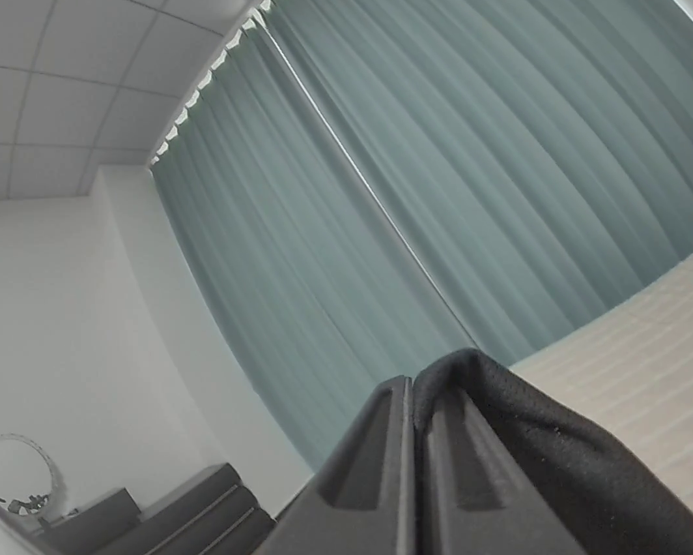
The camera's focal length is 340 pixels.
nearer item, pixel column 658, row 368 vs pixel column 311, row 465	pixel column 658, row 368
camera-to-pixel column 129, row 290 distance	2.36 meters
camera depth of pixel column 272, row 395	2.46 meters
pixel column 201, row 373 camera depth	2.33 meters
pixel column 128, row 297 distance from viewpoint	2.38 meters
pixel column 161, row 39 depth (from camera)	1.71 meters
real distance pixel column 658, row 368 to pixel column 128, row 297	2.92 meters
